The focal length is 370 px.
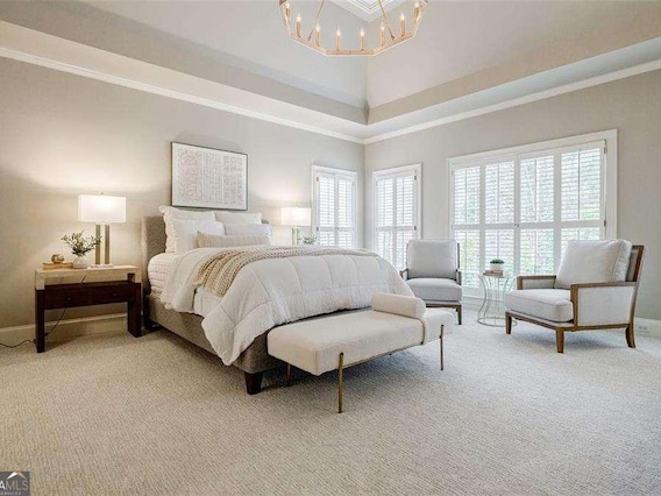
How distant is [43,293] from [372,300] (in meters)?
2.89

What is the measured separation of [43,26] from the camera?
324 centimetres

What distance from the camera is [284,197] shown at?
5.68 meters

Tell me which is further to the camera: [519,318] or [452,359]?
[519,318]

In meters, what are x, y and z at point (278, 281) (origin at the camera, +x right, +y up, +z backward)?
(-0.36, -0.23, -2.54)

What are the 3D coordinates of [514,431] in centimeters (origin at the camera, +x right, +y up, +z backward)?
(95, -94, -190)

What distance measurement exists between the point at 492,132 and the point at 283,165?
3.03 meters

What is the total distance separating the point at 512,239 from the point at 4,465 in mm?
5152

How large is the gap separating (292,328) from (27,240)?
3.10 m

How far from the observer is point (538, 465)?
1610 mm

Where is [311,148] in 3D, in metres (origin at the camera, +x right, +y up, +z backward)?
(-0.32, 1.62, -6.01)

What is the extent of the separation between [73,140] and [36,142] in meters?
0.32

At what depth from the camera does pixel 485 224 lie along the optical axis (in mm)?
5147

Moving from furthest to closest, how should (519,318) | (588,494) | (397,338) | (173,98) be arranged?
(173,98) > (519,318) > (397,338) > (588,494)

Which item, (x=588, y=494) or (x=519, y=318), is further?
(x=519, y=318)

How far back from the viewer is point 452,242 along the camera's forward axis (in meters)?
4.97

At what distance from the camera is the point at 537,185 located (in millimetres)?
4642

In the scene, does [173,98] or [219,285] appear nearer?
[219,285]

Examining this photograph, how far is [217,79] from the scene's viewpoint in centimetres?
430

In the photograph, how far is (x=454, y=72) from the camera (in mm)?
4781

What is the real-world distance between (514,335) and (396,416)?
2331 mm

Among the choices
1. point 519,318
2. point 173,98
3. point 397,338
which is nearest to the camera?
point 397,338

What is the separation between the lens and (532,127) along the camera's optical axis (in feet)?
15.4
